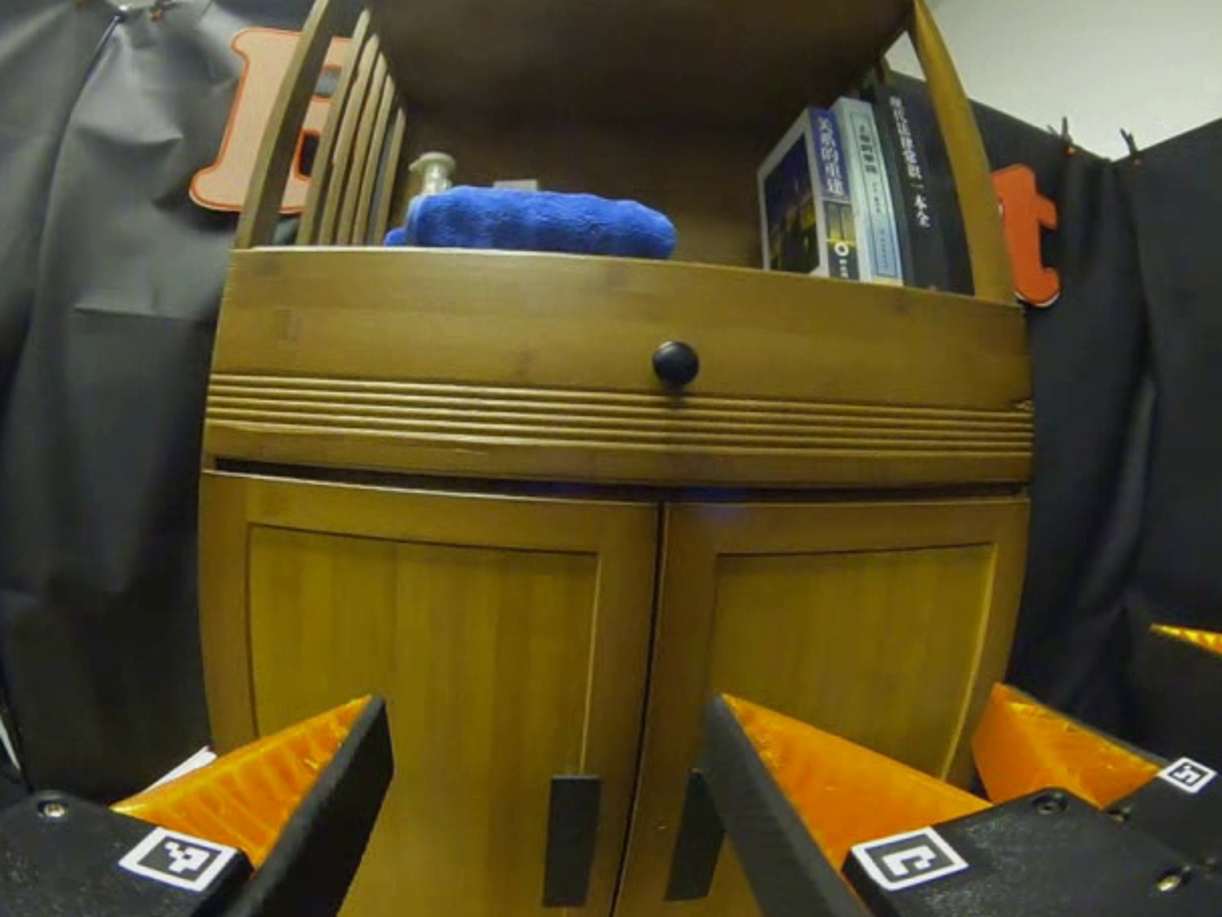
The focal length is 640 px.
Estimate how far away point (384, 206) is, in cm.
72.5
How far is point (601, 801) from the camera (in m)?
0.32
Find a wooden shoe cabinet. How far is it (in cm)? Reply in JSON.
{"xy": [612, 377], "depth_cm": 34.6}
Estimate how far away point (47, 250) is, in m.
0.57
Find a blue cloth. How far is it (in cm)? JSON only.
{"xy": [533, 220], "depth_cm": 39.6}
